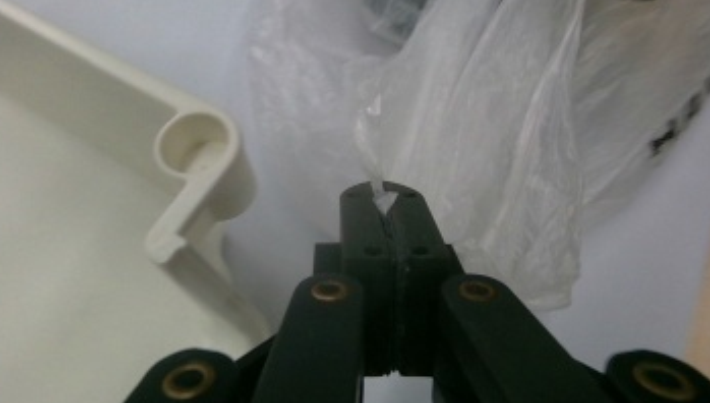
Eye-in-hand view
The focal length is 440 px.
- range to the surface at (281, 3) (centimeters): 21.0
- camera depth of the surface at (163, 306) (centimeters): 16.0
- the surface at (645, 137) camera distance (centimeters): 19.6
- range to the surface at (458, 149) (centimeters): 16.9
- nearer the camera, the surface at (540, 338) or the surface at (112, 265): surface at (540, 338)
